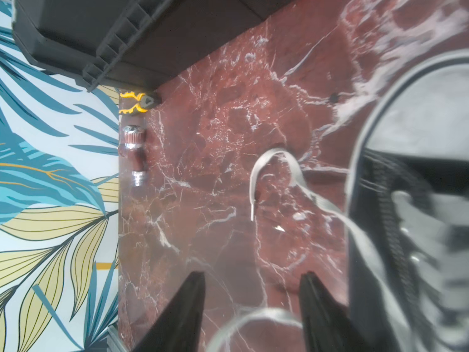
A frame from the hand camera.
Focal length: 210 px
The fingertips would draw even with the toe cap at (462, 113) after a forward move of 41 millimetres.
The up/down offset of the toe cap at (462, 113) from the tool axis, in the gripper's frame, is 61 millimetres up.
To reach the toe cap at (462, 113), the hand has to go right.
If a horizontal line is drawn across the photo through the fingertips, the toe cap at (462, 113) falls above it.
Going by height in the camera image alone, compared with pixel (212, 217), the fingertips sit lower.
